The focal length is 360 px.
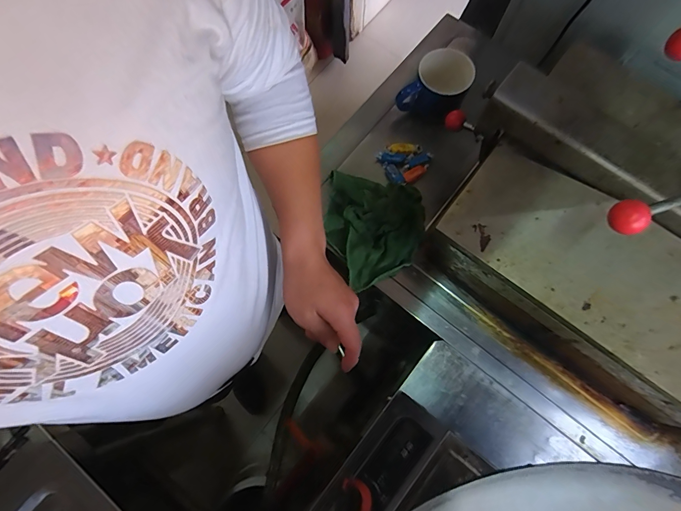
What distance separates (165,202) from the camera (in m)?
0.219

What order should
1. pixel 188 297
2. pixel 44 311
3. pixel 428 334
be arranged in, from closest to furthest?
pixel 44 311 < pixel 188 297 < pixel 428 334

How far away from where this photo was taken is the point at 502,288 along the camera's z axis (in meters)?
0.501

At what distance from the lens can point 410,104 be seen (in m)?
0.731

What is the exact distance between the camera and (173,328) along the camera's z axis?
0.937 feet

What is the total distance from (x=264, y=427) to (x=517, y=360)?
1076 mm

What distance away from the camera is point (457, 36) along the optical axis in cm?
81.5

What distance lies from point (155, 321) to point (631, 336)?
52.6cm

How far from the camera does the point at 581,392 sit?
588 millimetres

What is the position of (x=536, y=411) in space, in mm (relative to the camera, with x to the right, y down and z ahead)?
(311, 248, 574)

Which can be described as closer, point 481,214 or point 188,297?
point 188,297

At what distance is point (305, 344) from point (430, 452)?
3.122 feet

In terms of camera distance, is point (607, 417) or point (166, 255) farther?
point (607, 417)

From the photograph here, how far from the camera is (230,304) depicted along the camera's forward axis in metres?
0.330

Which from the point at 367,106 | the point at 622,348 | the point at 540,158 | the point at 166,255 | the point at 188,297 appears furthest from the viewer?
the point at 367,106

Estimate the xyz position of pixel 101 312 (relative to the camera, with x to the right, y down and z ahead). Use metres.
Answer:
(-0.151, 0.036, 0.228)

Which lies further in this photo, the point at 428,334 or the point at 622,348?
the point at 428,334

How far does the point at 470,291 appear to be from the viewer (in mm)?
623

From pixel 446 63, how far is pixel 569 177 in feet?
1.057

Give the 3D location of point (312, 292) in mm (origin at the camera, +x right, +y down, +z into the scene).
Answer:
(-31, 40, 389)

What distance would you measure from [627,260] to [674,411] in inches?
7.94

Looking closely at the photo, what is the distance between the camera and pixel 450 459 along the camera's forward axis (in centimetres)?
43.4

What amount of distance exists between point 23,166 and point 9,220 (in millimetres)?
27
